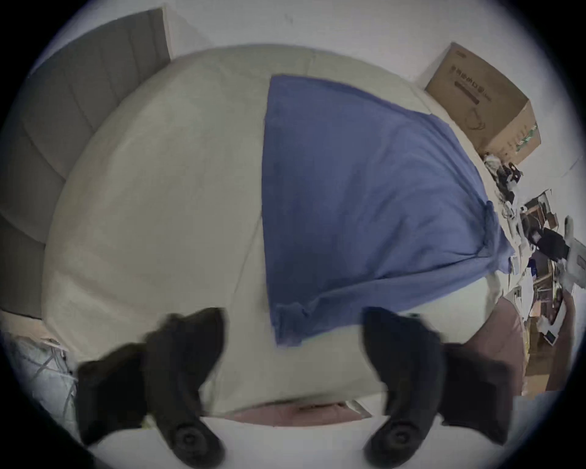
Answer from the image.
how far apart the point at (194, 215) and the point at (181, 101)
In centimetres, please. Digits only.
28.3
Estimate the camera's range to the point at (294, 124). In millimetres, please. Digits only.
226
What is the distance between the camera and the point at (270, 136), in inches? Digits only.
8.3
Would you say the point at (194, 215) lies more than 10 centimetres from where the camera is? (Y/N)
Y
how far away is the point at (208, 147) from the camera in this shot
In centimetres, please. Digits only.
19.2
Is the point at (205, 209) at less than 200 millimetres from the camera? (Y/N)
Y
